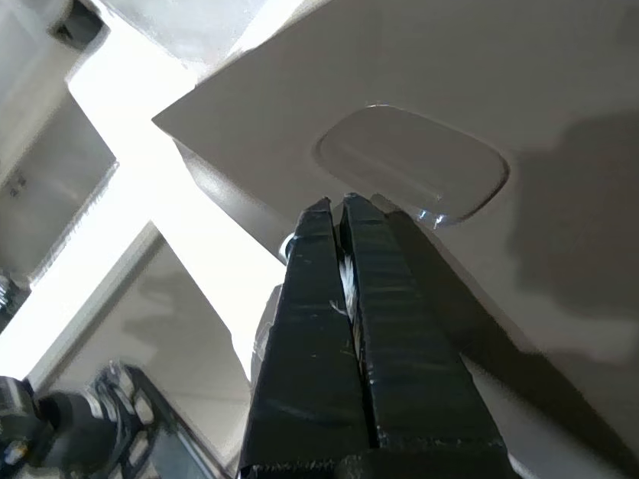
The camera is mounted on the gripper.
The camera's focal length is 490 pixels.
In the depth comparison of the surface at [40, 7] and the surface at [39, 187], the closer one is the surface at [40, 7].
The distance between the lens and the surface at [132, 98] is 0.83 m.
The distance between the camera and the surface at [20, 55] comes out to 1.03 m.
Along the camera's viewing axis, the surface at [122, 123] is 0.82 m out.
